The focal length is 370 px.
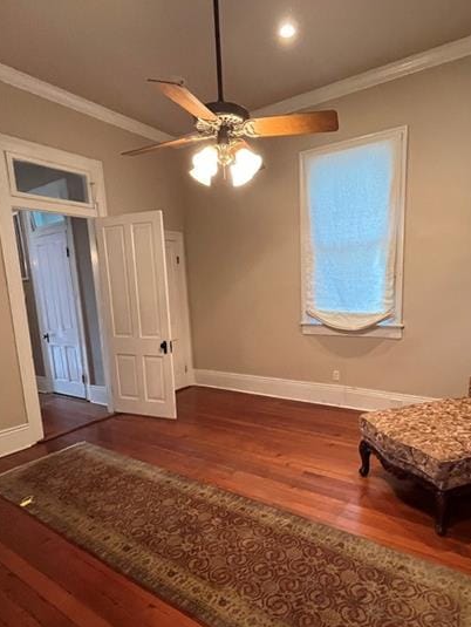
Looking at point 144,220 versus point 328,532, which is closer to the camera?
point 328,532

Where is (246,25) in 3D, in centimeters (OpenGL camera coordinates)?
(10, 216, -301)

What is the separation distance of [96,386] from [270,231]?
2998mm

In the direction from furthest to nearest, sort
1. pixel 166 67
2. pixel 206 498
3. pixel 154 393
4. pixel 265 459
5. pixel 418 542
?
pixel 154 393 > pixel 166 67 > pixel 265 459 > pixel 206 498 > pixel 418 542

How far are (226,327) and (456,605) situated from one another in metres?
3.93

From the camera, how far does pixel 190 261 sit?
17.7 ft

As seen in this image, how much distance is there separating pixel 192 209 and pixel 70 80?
1939 millimetres

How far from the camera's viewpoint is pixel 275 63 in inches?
140

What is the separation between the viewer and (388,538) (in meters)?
1.97

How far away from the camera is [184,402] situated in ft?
15.6

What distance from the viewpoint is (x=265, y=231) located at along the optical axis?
4596mm

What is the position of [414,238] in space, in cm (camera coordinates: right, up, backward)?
(176, 71, -360)

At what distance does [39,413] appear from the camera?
12.0ft

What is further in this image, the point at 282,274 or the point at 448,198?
the point at 282,274

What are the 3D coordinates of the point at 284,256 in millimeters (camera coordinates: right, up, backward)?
(594, 658, -4456)

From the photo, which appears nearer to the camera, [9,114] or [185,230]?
[9,114]

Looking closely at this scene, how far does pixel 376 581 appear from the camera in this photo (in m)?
1.66

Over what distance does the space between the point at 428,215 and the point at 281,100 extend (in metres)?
2.04

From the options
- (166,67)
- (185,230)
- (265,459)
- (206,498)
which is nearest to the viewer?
(206,498)

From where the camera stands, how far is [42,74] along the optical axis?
368 centimetres

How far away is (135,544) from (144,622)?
0.54 meters

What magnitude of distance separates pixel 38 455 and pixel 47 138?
3040 millimetres

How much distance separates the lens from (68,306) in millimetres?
5064
